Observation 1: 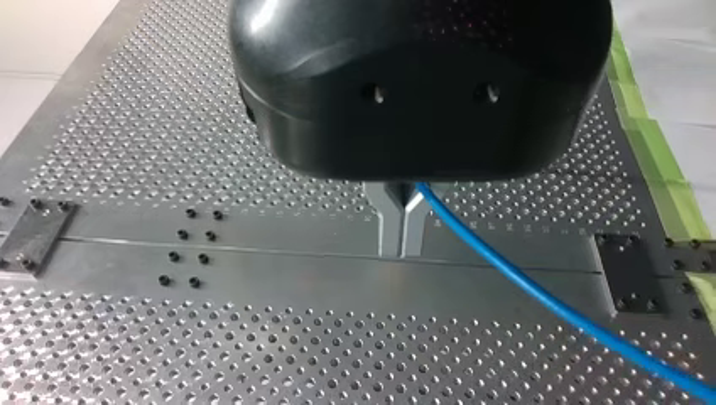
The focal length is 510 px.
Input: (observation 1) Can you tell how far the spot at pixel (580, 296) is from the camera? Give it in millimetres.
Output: 519
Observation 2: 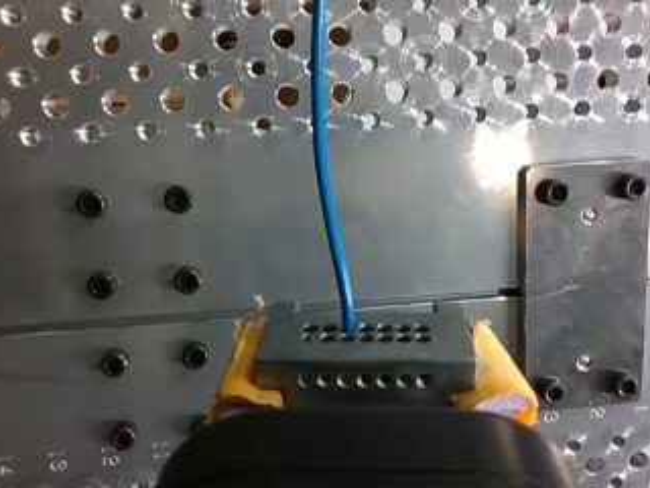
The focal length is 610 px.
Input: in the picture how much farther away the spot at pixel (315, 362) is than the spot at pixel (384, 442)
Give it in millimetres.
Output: 33
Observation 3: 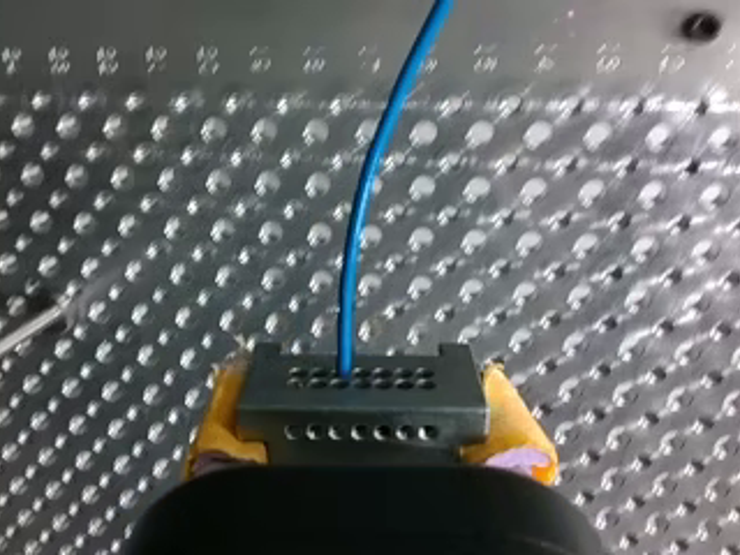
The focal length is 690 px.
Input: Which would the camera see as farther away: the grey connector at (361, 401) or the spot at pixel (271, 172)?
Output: spot at pixel (271, 172)
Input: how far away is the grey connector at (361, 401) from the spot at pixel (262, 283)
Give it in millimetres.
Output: 177
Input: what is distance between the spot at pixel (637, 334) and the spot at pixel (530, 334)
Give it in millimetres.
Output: 39
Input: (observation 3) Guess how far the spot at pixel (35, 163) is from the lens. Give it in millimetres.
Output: 282
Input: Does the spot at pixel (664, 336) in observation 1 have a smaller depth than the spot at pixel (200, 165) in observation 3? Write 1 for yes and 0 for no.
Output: 0
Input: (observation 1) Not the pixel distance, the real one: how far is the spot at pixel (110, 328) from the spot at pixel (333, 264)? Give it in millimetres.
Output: 219
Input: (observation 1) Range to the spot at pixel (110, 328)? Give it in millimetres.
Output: 481
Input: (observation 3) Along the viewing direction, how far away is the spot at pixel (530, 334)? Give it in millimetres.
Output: 273
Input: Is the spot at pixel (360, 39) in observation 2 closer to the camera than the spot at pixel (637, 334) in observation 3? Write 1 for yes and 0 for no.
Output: 1
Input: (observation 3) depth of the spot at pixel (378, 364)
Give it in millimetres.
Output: 124
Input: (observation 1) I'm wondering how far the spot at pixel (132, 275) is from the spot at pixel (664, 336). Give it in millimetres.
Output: 525
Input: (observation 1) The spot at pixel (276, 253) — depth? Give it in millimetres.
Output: 543
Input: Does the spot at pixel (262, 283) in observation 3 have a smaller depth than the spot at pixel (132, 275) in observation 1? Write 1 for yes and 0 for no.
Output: 1
